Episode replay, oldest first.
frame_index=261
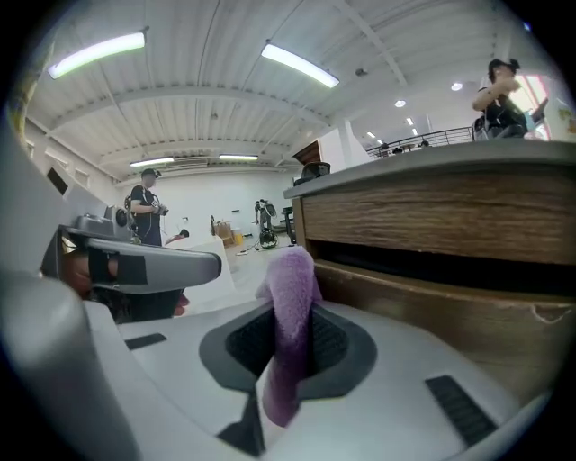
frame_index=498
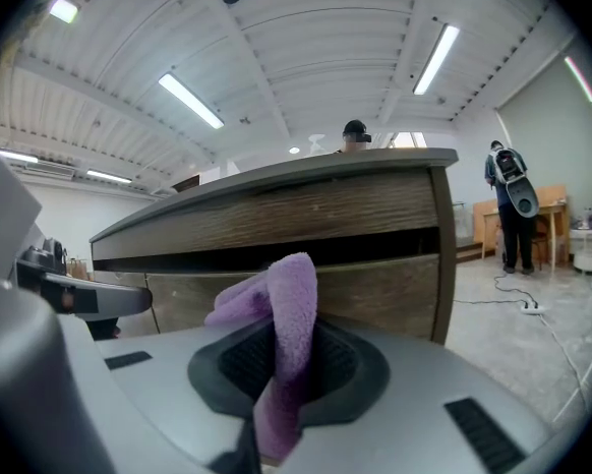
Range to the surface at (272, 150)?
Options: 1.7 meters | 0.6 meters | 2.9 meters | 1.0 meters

2.9 meters

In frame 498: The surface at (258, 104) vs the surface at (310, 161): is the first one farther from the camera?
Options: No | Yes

Yes

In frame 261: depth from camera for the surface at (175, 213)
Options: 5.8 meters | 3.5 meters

3.5 meters

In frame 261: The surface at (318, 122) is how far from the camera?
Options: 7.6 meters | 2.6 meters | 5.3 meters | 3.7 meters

2.6 meters

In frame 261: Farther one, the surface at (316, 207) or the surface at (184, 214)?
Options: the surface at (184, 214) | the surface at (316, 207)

the surface at (184, 214)

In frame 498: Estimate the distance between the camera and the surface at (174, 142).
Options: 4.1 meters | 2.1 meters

2.1 meters

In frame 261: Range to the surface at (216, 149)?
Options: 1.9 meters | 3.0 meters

3.0 meters

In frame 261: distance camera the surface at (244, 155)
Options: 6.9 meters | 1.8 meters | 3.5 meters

3.5 meters

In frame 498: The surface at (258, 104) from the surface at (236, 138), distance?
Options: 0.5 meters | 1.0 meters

1.0 meters

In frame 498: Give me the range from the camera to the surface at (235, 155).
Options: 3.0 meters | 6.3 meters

3.0 meters

